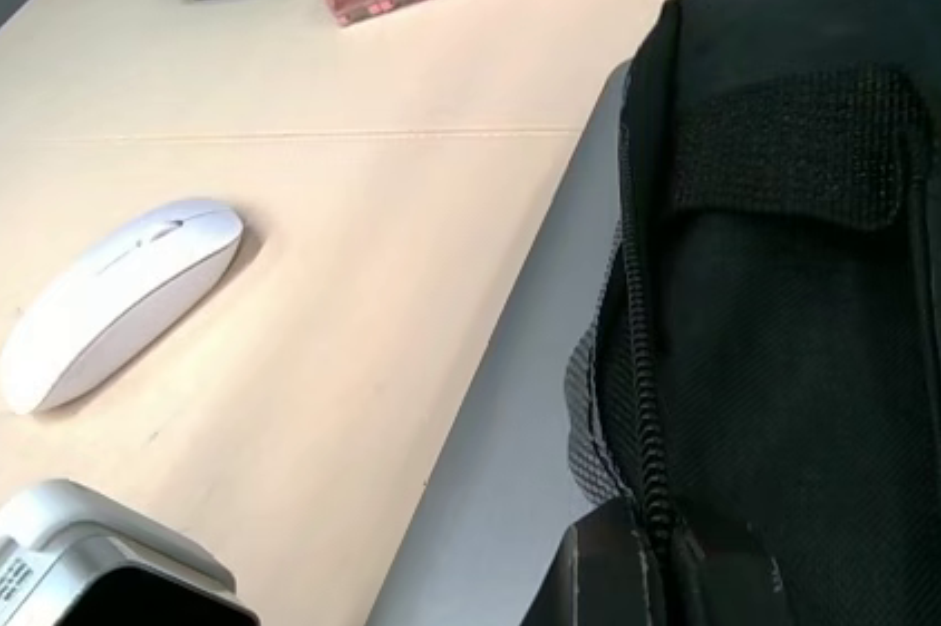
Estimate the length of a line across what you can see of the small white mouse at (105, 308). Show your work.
True size ~ 11.0 cm
Endpoints: (5, 394), (226, 205)
Apparent size = sqrt((226 - 5)**2 + (394 - 205)**2) = 291 px
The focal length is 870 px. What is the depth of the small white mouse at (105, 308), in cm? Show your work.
Depth = focal length * true size / apparent size = 870 * 11.0 / 291 = 32.9 cm
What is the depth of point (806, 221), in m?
0.132
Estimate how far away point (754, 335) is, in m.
0.123
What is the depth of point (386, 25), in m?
0.404
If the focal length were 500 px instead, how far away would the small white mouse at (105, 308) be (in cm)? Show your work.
Depth = focal length * true size / apparent size = 500 * 11.0 / 291 = 18.9 cm
